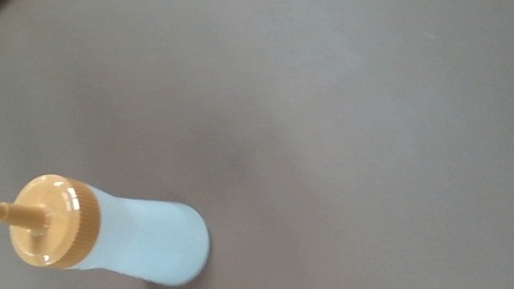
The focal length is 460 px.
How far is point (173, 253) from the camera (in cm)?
32.3
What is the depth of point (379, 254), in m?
0.316
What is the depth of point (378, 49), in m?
0.340
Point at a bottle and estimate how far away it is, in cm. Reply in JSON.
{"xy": [68, 224], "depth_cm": 23.9}
